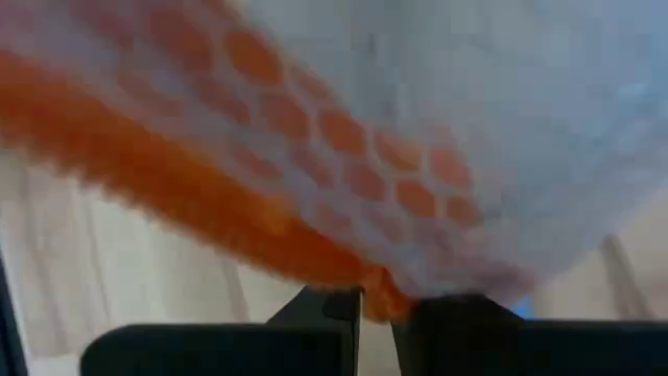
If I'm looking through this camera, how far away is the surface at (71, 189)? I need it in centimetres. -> 17.9 centimetres.
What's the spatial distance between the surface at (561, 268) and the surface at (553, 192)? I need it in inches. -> 1.2 inches.
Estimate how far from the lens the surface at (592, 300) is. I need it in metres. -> 0.129 metres.
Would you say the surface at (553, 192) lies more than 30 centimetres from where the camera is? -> No.
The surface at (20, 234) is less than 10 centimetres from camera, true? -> No.
